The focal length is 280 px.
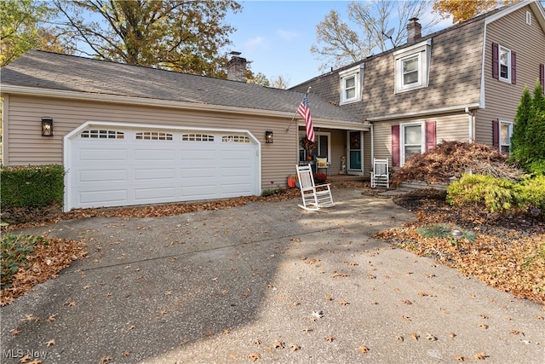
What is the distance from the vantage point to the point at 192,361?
2.07 metres

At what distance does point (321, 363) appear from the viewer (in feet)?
6.72

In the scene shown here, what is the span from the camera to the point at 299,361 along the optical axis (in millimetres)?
2061

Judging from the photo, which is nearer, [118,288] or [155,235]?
[118,288]

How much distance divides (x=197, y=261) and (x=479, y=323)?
3280mm

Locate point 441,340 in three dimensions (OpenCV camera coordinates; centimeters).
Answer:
(141, 132, 231)

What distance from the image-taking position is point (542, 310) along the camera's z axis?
278cm

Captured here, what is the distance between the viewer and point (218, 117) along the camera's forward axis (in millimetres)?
8445

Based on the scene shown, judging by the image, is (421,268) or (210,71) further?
(210,71)

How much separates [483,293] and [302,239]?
258cm

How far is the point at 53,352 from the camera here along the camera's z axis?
7.02 feet

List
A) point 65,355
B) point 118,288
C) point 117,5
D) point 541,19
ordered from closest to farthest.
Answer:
point 65,355
point 118,288
point 541,19
point 117,5

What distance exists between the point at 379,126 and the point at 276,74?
722 inches

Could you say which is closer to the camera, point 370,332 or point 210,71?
point 370,332

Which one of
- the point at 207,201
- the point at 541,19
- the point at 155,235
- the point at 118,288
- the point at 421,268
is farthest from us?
the point at 541,19

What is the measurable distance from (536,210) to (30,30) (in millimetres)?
22539

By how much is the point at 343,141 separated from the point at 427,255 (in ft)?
32.3

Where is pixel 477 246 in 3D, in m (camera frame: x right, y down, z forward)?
(3.25, 1.03, 4.39)

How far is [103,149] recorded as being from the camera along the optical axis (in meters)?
6.89

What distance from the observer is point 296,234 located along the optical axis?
520 centimetres

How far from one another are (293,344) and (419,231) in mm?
3788

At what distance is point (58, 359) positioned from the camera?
2.07 metres

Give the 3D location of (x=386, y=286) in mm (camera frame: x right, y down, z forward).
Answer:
(1324, 1220, 3221)
